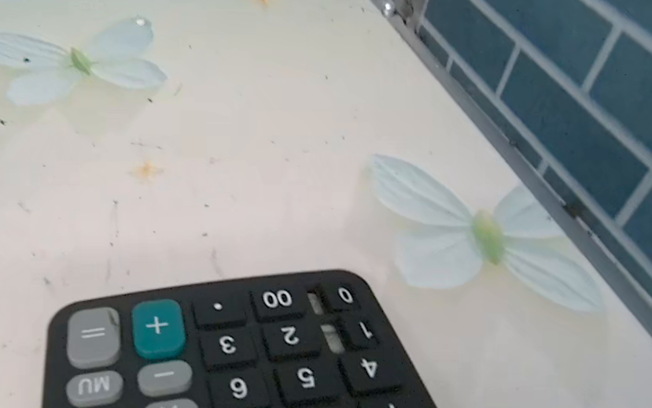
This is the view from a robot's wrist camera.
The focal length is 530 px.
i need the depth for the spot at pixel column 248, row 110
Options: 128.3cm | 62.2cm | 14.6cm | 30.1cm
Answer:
30.1cm
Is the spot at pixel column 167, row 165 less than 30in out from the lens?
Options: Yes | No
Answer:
Yes
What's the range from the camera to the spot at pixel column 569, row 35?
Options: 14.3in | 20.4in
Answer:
14.3in
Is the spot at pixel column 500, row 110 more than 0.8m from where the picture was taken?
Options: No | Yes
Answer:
No
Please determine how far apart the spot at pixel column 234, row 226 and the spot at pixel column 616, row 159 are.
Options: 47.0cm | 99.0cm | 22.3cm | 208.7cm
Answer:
22.3cm
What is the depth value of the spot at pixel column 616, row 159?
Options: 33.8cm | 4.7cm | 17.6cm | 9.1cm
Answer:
33.8cm
